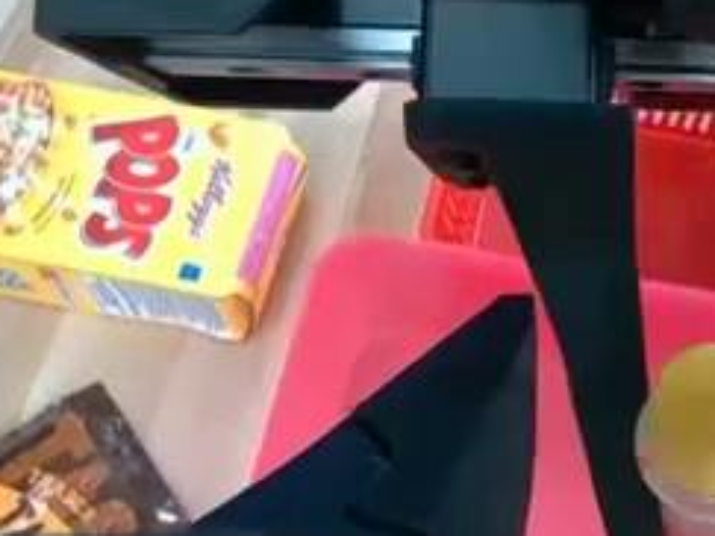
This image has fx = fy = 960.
Checking the spot at pixel (404, 449) against the spot at pixel (216, 475), the one with less depth is the spot at pixel (404, 449).
Looking through the camera, the spot at pixel (413, 204) is about 40.5 centimetres away.
The estimated depth of the spot at pixel (351, 528) from the camera is 6.2 centimetres.
From where the picture was taken, the spot at pixel (239, 181) is about 36.9 centimetres away.
Between the spot at pixel (98, 340) and the spot at pixel (607, 1), the greater distance from the camera belongs to the spot at pixel (98, 340).
The direct distance between the spot at pixel (216, 475) and the spot at pixel (351, 528) works out to 31.5 centimetres.
